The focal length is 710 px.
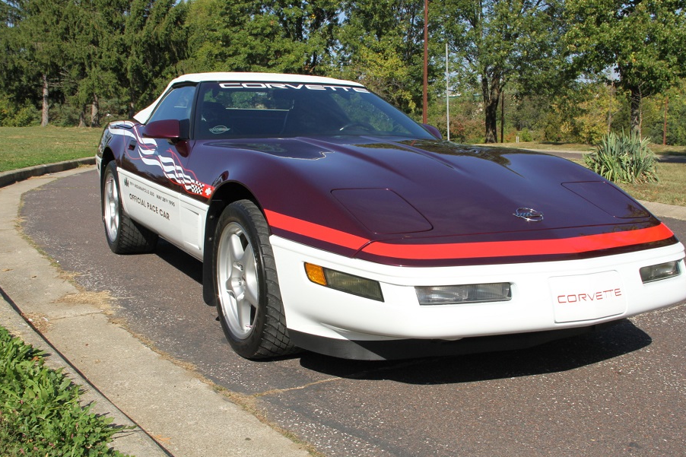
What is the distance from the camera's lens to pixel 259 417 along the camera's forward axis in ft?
9.08

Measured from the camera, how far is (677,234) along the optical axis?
22.7ft

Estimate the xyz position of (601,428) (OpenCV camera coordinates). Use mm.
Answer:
(980, 757, 2677)

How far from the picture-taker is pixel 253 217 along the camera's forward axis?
10.6ft

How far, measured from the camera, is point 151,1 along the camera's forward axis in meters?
41.8

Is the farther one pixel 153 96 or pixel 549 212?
pixel 153 96

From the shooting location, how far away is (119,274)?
16.9ft

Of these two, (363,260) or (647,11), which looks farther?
(647,11)

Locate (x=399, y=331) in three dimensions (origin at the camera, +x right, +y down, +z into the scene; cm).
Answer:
(21, 38, 264)

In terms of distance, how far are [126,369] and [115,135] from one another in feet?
9.70

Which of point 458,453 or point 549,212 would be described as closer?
point 458,453

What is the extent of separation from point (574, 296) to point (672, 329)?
150 cm

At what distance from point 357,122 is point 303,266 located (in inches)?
70.5

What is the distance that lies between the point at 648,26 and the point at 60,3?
33.9m

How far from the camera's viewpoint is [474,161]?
141 inches

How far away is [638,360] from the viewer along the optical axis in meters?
3.42

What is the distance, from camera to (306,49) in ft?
160

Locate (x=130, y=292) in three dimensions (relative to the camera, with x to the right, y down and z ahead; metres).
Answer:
(-1.41, 0.42, 4.69)

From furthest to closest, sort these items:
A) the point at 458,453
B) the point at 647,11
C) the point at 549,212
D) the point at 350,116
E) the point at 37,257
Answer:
1. the point at 647,11
2. the point at 37,257
3. the point at 350,116
4. the point at 549,212
5. the point at 458,453

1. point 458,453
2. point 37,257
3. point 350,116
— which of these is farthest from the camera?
point 37,257

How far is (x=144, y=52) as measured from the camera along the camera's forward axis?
40993 mm

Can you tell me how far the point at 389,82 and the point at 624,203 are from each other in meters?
43.8

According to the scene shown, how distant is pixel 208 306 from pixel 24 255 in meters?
2.21
